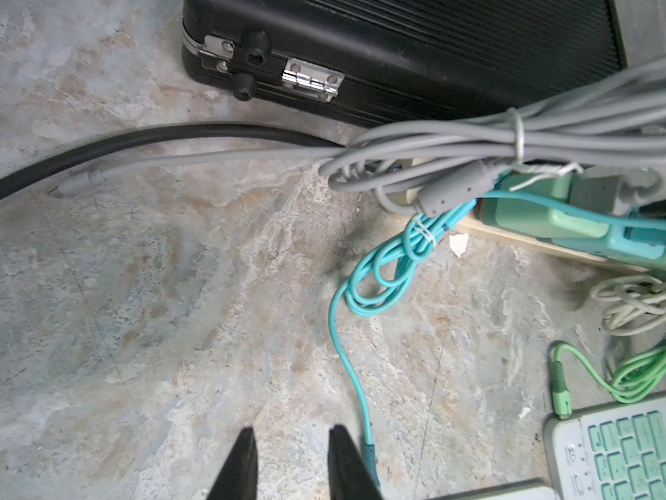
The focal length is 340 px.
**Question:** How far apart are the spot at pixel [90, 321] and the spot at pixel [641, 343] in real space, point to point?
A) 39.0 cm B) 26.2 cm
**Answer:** A

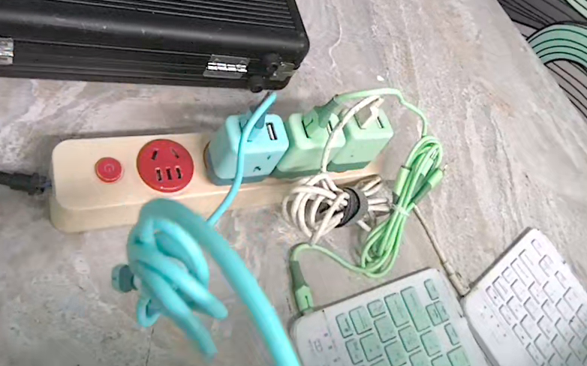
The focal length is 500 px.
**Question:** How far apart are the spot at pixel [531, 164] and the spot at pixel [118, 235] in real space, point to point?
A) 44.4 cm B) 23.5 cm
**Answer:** A

